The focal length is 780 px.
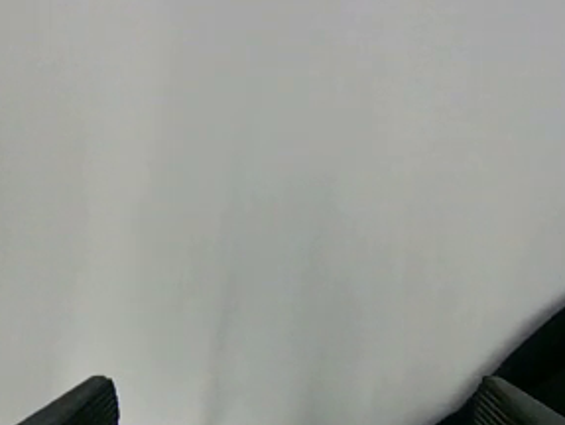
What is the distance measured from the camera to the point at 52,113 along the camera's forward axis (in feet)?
1.446

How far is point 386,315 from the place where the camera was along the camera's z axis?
0.502 m

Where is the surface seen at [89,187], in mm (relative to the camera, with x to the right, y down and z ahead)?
(-107, -13, 440)

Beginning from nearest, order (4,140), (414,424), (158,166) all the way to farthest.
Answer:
(4,140) < (158,166) < (414,424)

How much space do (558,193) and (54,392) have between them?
0.393 m

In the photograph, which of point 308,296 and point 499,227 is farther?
point 499,227

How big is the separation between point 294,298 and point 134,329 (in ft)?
0.332

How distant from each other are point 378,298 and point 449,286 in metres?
0.058

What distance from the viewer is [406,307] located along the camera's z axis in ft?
1.672

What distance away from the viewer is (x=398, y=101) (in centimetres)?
54.1

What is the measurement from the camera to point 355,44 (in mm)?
535

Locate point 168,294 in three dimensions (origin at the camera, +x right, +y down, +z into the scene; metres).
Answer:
(-0.065, 0.048, 0.445)

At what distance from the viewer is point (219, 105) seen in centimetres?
48.4

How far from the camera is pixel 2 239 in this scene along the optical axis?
1.362ft

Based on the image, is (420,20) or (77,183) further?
(420,20)

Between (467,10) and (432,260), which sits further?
(467,10)

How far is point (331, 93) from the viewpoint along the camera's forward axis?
0.520m

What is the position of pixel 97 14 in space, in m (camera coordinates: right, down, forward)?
(-0.106, -0.113, 0.464)

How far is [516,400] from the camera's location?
0.128 metres

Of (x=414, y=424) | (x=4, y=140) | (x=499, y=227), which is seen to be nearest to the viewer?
(x=4, y=140)

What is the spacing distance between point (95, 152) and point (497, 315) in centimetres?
29.4

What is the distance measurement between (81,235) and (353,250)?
0.172m
